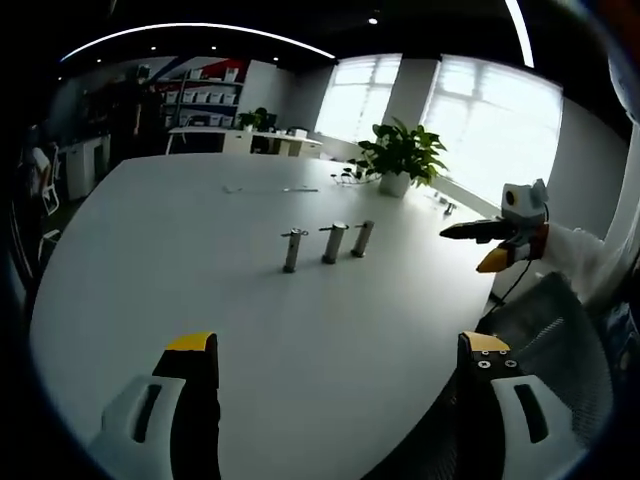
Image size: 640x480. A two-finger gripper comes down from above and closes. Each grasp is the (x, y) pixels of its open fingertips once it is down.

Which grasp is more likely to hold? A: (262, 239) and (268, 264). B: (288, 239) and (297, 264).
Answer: B

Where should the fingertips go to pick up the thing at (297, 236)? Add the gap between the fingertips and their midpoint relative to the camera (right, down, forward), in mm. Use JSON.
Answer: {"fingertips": [[266, 250], [317, 252]], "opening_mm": 69, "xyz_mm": [-54, 9, 277]}

